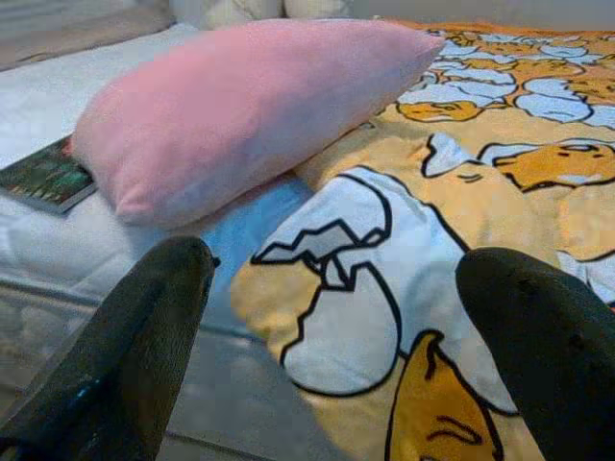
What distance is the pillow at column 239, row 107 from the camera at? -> I'd say 12.7 in.
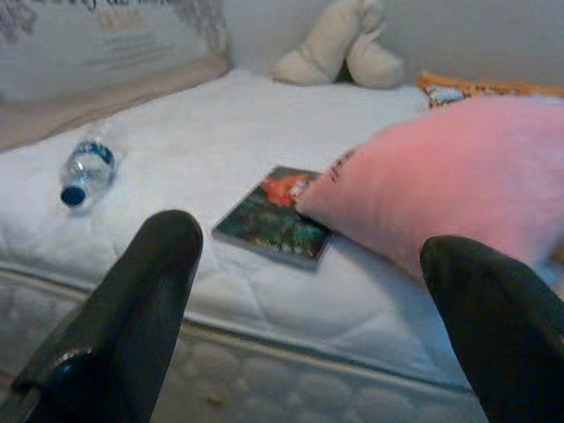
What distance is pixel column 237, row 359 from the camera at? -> I'd say 17.2 in.
